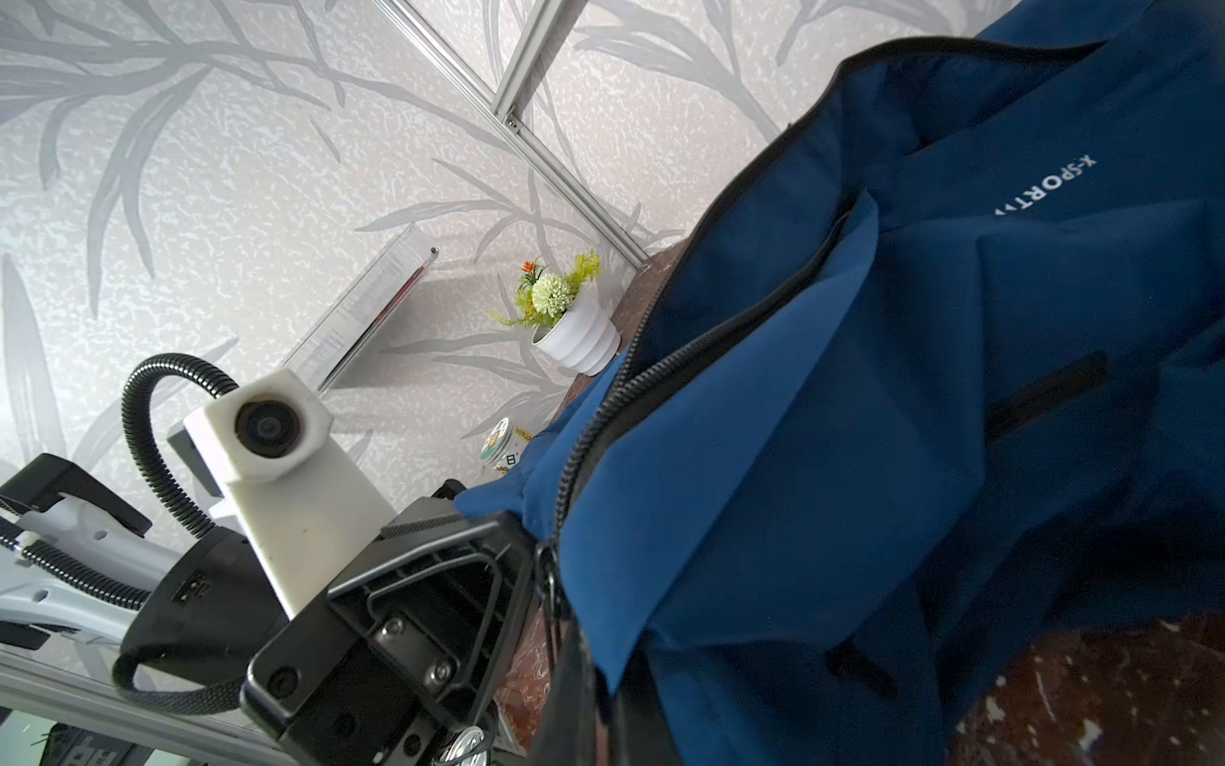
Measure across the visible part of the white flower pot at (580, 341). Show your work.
Real span ≈ 11.1 cm
Opposite edges: (557, 360), (607, 314)
Span in pixels = sqrt((607 - 557)^2 + (360 - 314)^2) = 68 px
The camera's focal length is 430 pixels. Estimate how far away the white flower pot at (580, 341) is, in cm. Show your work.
Distance from the camera = focal length * real span / span in pixels = 430 * 11.1 / 68 = 70.2 cm
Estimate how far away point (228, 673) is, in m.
0.19
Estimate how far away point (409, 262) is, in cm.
66.8
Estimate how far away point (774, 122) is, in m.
0.59
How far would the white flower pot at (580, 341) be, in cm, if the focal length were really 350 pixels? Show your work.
Distance from the camera = focal length * real span / span in pixels = 350 * 11.1 / 68 = 57.1 cm
